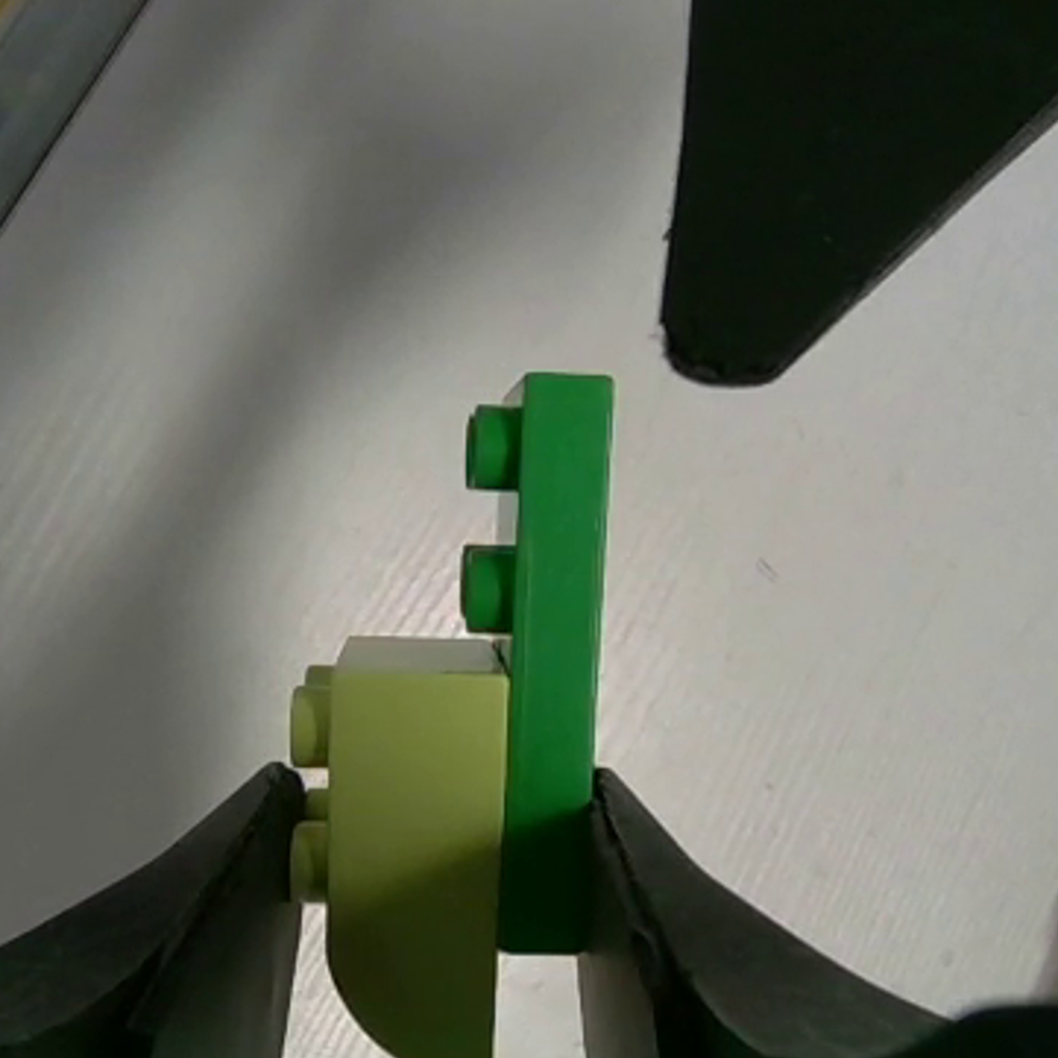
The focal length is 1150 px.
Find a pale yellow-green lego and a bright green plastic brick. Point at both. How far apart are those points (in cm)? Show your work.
Pale yellow-green lego: at (402, 722), depth ≈ 12.3 cm
Bright green plastic brick: at (537, 446), depth ≈ 12.1 cm
Gap in the image plane ≈ 3.2 cm
Depth gap = 12.3 - 12.1 = 0.2 cm
Straight-line distance = √(gap in the image plane² + depth gap²) = √(3.2² + 0.2²) = 3.2 cm
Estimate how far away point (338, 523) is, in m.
0.277
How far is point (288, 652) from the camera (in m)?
0.273
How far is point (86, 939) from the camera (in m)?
0.088
